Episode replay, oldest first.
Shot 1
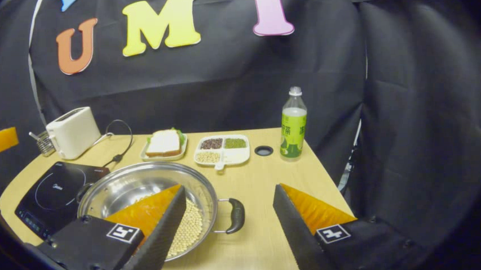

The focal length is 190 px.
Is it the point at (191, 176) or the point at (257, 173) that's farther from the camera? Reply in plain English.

Looks like the point at (257, 173).

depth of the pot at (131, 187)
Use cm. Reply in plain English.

Estimated at 32.7 centimetres.

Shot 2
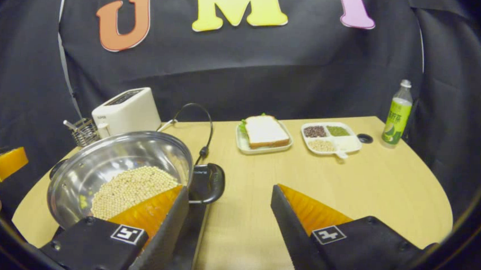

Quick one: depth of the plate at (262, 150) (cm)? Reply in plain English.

Roughly 45.1 centimetres from the viewpoint.

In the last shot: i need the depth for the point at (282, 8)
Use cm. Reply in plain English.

I'd say 50.7 centimetres.

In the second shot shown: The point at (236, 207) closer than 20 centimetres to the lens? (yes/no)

no

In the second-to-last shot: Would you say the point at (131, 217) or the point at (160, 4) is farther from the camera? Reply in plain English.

My answer is the point at (160, 4).

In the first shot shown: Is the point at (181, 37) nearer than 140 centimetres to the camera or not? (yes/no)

yes

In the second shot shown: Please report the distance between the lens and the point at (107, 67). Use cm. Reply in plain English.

The point at (107, 67) sits about 57.6 centimetres away.

